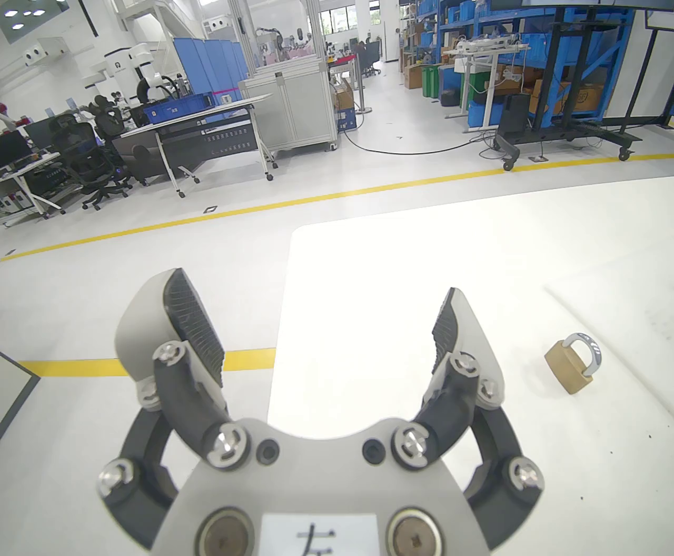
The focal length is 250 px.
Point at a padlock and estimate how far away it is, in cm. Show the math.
Position in the image: (572, 365)
Edges: (555, 376), (597, 344)
Size in the image = sqrt((597 - 555)**2 + (376 - 344)**2) = 53 px
Real size ~ 5.1 cm
Distance = focal length * real size / size in the image = 250 * 5.1 / 53 = 24.1 cm
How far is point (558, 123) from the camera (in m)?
1.977
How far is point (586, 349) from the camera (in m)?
0.263
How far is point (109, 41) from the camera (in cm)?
494.1
